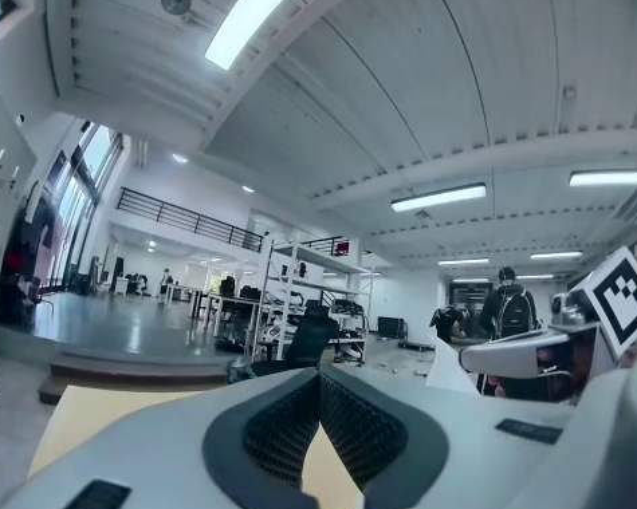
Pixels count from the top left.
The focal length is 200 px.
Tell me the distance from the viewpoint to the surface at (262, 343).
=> I'd estimate 1.83 m.
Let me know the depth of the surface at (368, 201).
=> About 3.20 m.
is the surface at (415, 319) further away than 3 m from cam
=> yep
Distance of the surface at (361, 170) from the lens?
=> Around 2.50 m.
